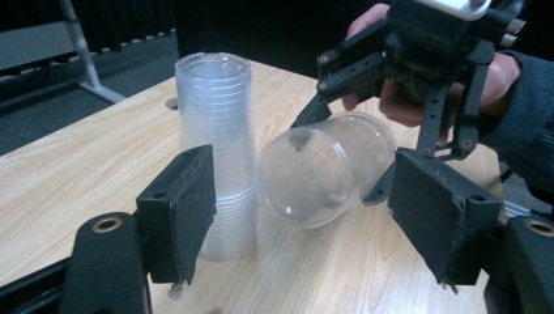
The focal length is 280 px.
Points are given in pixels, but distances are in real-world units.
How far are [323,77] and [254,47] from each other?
108.7cm

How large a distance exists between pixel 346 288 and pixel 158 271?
0.777 feet

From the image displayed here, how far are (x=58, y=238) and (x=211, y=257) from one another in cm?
15.8

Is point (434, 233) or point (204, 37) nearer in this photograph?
point (434, 233)

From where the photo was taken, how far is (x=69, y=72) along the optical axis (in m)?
1.836

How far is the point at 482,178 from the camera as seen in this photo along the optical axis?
41.0cm

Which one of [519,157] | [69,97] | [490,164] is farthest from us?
[69,97]

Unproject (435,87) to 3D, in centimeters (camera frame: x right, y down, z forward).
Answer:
(10.0, -4.4, 17.8)

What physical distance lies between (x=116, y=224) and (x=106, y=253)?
1.0cm

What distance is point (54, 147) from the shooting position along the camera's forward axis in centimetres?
39.0

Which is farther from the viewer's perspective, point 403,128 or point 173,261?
point 403,128

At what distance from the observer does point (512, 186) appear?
128.0cm

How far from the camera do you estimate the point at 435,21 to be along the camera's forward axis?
0.488 ft

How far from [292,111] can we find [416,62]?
342 mm

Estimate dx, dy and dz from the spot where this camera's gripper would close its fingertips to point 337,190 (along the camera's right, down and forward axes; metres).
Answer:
(0.018, 0.008, 0.017)

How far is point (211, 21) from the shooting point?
4.416 ft

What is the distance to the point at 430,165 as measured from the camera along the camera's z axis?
0.282 feet

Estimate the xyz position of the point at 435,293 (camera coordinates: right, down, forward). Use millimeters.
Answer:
(152, 131, 270)

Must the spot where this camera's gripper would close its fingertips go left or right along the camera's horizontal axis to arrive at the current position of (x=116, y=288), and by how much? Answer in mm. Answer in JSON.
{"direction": "left", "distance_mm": 38}

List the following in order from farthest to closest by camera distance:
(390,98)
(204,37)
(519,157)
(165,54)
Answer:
(165,54)
(204,37)
(519,157)
(390,98)

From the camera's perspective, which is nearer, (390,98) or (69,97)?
(390,98)

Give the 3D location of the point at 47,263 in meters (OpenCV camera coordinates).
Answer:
(-0.215, 0.099, 0.264)

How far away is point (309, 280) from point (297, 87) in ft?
1.378

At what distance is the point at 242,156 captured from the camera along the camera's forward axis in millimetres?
217

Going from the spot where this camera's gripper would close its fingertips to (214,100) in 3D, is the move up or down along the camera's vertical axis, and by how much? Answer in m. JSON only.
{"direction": "up", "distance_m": 0.044}

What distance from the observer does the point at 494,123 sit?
25.9 centimetres

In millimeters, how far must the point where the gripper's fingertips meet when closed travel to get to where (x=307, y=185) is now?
24
